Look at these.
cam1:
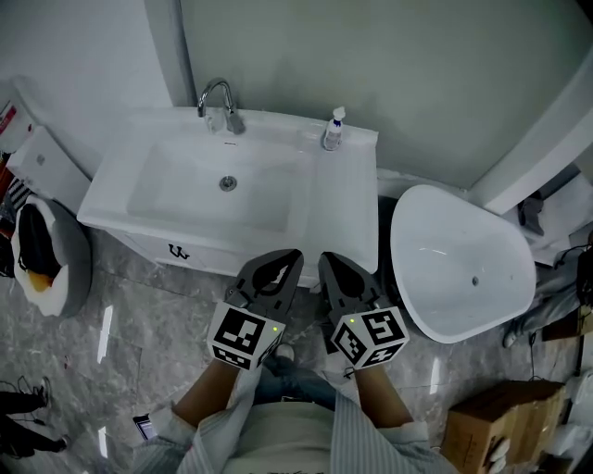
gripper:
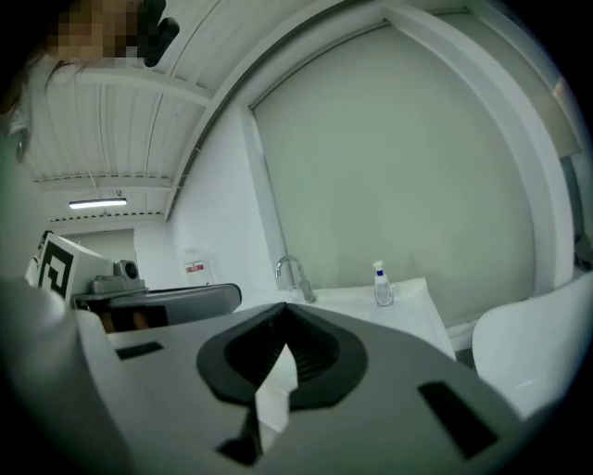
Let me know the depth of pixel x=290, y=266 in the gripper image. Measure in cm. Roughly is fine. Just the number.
93
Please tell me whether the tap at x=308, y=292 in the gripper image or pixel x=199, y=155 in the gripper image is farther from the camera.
pixel x=199, y=155 in the gripper image
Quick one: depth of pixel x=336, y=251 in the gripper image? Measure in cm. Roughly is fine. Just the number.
74
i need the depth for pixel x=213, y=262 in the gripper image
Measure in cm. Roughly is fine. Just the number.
138
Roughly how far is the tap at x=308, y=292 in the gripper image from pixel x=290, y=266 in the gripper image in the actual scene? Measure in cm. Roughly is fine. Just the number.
35
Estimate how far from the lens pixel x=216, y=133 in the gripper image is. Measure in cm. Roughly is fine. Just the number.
117
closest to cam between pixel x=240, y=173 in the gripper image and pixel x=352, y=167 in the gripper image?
pixel x=352, y=167 in the gripper image
